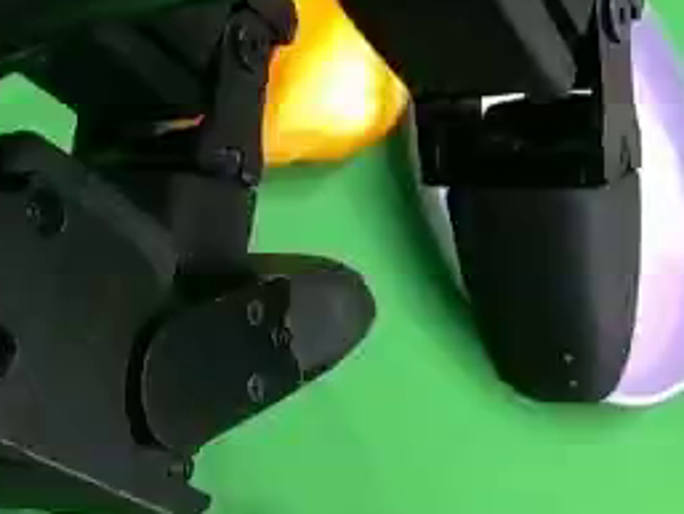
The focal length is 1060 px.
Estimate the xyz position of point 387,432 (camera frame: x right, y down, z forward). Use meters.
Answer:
(0.014, 0.053, 0.324)

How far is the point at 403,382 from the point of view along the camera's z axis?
0.33 m

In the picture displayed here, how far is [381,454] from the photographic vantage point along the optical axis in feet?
1.05

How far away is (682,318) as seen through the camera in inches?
17.02

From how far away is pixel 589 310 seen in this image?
144mm

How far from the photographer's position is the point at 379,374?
0.33 meters

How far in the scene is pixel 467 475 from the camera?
0.34 metres

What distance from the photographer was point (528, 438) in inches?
14.49

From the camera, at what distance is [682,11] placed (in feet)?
1.80

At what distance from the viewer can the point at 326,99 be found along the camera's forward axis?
29.3cm
